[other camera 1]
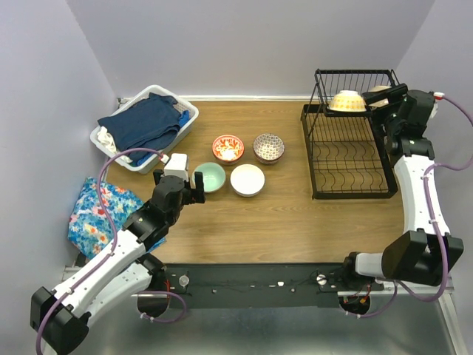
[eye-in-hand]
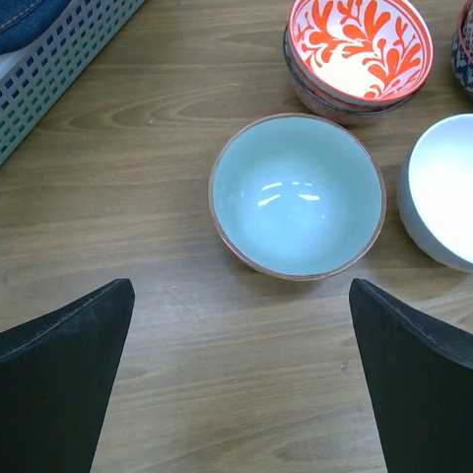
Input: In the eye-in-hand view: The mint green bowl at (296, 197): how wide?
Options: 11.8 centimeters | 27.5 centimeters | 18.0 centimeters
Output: 11.8 centimeters
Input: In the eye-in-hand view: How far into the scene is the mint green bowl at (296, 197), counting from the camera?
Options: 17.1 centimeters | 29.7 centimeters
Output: 29.7 centimeters
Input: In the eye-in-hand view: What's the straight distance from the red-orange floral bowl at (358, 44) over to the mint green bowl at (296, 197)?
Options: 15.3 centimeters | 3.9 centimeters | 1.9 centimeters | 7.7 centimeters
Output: 15.3 centimeters
